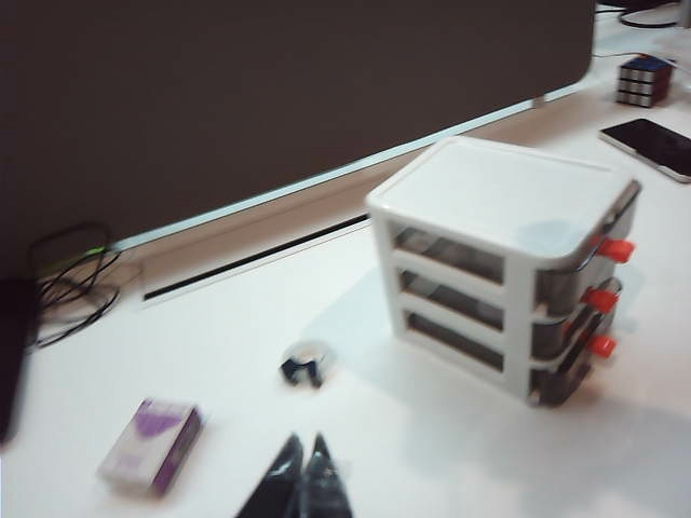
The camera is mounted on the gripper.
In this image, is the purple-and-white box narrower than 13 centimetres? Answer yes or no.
Yes.
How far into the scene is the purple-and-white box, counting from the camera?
39.3 centimetres.
